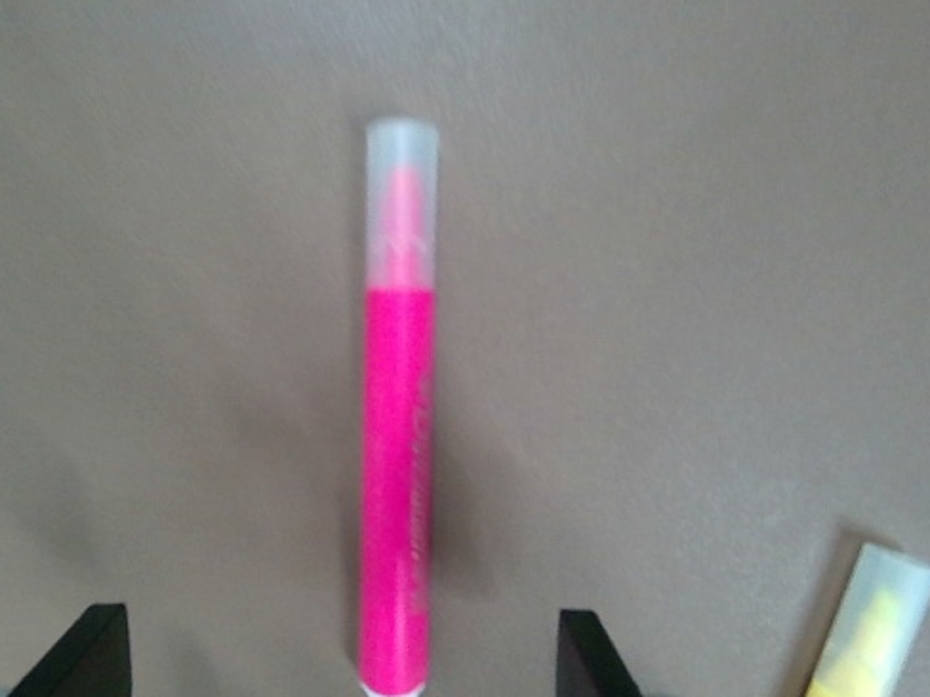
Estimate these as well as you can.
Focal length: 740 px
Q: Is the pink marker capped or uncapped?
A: The pink marker is capped, with a clear cap over its tip.
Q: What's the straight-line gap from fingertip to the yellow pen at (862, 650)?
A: 11.7 cm
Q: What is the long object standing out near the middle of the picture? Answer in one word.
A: Highlighter
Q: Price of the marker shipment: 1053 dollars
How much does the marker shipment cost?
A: 1053 dollars
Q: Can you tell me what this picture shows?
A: A bright pink marker with a clear cap lies on a plain grey-brown surface between two dark gripper fingertips, with part of a yellow marker at the lower right.
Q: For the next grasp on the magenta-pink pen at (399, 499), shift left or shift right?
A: Right
